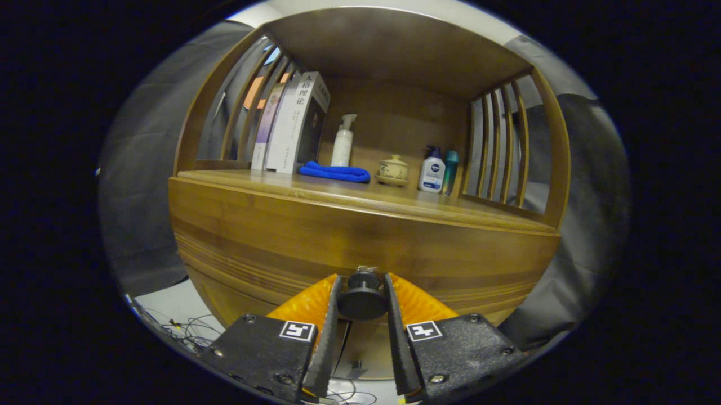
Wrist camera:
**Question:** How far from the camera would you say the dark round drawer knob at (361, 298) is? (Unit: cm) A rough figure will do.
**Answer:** I'd estimate 10 cm.

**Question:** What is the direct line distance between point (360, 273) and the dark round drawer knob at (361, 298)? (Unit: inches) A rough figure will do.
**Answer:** I get 1 in.

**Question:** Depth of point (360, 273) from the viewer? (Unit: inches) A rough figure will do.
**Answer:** 5 in from the camera.

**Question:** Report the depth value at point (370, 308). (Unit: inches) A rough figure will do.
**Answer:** It's roughly 4 in from the lens.

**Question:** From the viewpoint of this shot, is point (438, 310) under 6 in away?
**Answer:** yes

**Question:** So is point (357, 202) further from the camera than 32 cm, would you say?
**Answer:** no

